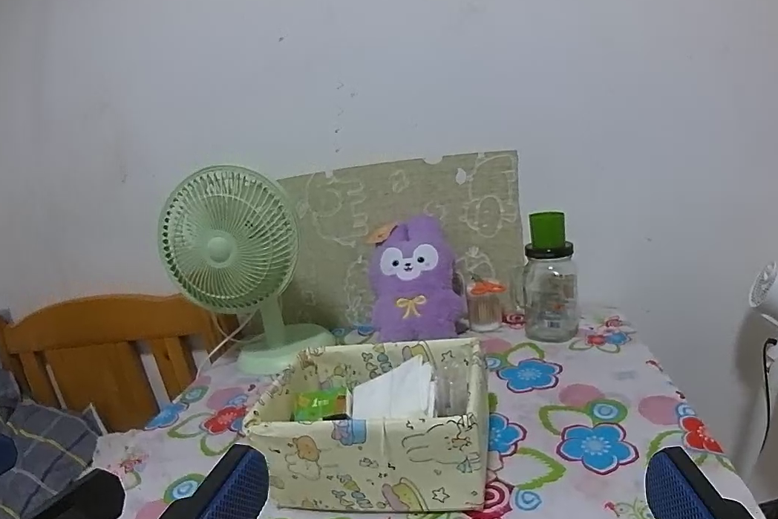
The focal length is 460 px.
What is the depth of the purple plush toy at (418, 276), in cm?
72.4
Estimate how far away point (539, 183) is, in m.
0.736
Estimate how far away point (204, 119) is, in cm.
70.2
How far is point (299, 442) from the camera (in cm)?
33.8
